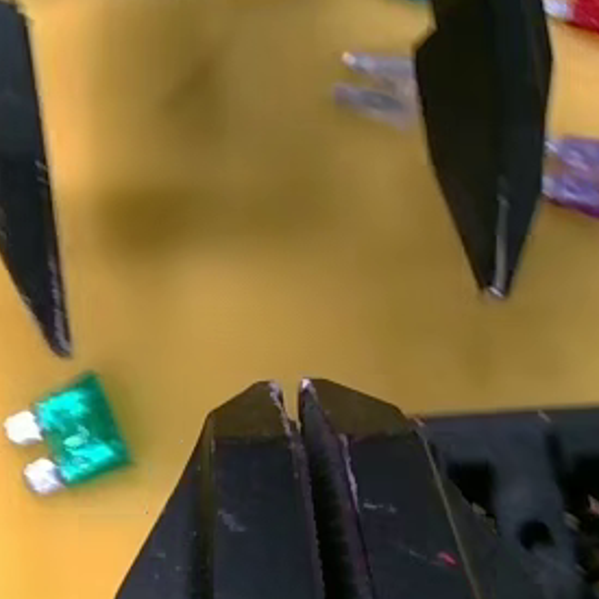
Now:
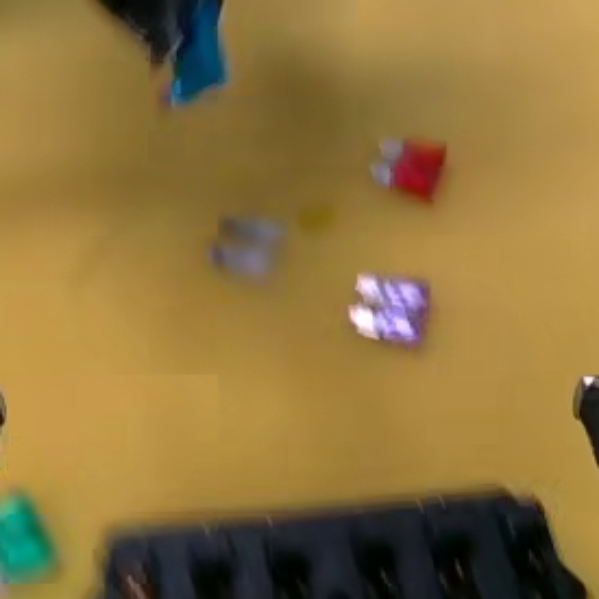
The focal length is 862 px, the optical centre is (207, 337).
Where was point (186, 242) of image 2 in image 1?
[308, 80]
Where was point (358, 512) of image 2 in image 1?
[560, 415]
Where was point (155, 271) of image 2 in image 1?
[269, 112]
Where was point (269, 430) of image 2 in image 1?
[415, 312]
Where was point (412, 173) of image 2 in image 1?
[596, 9]
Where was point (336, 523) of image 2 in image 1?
[530, 428]
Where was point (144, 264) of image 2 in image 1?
[255, 104]
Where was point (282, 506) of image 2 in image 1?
[432, 409]
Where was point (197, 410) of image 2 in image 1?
[322, 283]
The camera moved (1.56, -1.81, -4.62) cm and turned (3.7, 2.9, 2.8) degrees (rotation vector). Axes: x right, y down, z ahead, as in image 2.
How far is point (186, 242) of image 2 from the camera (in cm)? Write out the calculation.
Match in image 1: (308, 80)
Lens distortion: small
Without the rotation = (308, 80) rotated by (-3.7, -2.9, -2.8) degrees = (252, 137)
Disparity in y = 137 - 242 = -105 px
Pixels from centre = 137 - 337 = -200 px
Depth = (focal length · move down - pixels from centre · move ahead) / disparity = (862 · (-1.81) - (-200) · (-4.62)) / (-105) = (-1560.22 - 924) / (-105) = -2484.22 / (-105) = 23.7 cm
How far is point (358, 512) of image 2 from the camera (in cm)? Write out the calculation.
Match in image 1: (560, 415)
Lens distortion: small
Without the rotation = (560, 415) rotated by (-3.7, -2.9, -2.8) degrees = (517, 453)
Disparity in x = 517 - 358 = 159 px
Pixels from centre = 517 - 207 = 310 px
Depth = (focal length · move right - pixels from centre · move ahead) / disparity = (862 · 1.56 - 310 · (-4.62)) / 159 = (1344.72 - (-1432.2)) / 159 = 2776.92 / 159 = 17.5 cm
